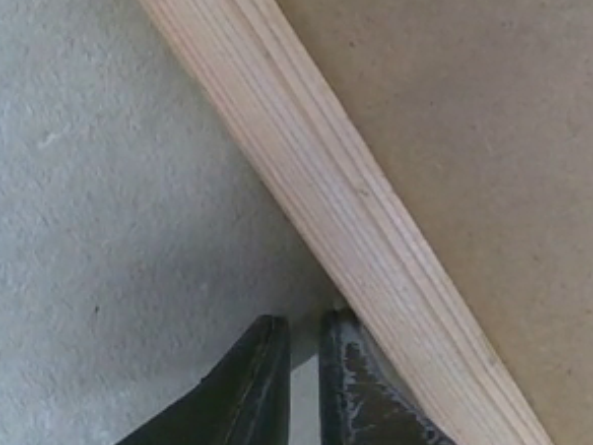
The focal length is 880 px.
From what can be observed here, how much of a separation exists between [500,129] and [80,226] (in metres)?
0.068

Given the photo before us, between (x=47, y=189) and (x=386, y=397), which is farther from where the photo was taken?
(x=47, y=189)

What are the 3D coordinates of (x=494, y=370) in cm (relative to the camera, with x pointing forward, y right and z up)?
(14.4, 3.3, -2.5)

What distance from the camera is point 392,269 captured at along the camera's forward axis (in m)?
0.133

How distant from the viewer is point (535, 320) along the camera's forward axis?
151 millimetres

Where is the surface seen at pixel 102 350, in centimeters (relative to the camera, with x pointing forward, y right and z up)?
(14.7, -3.2, -2.1)

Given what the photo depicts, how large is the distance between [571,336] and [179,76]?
0.082 m

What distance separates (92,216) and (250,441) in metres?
0.059

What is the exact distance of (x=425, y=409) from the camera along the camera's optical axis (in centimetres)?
14.3

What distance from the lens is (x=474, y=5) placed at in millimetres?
131

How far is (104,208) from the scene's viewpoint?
13.9 cm

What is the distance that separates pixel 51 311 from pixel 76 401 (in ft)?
0.055

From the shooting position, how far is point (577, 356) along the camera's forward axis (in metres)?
0.155

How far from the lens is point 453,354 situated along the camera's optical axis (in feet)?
0.463

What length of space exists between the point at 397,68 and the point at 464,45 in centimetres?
1.1

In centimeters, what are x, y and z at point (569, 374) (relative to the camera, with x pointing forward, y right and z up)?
(15.6, 5.0, -2.7)

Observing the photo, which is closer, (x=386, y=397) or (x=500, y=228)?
(x=386, y=397)

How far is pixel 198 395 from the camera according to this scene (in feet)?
0.342

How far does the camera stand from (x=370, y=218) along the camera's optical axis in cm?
13.0
